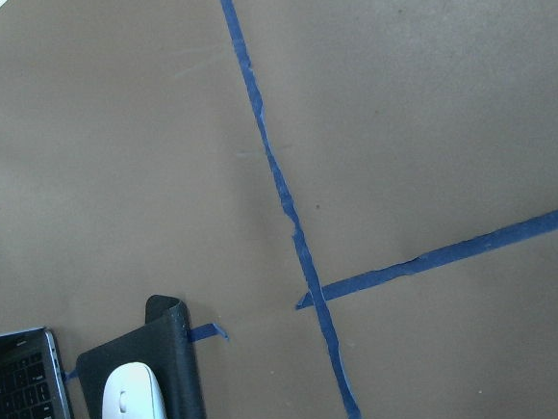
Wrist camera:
- Estimate the camera's range to point (142, 136).
[1] 59 centimetres
[2] 89 centimetres
[3] 39 centimetres
- 3
- Where along the depth axis is point (296, 203), counting from the camera?
[1] 21 centimetres
[2] 32 centimetres
- 2
- Okay, how far behind point (461, 409) does point (94, 239) sit?
[1] 7 centimetres
[2] 32 centimetres
[3] 15 centimetres
- 3
- Depth reading at point (224, 107)?
[1] 35 centimetres
[2] 18 centimetres
[3] 69 centimetres
[4] 9 centimetres
- 1
- Which has more distance from the camera: point (35, 154) or point (165, 269)?
[1] point (35, 154)
[2] point (165, 269)
- 1
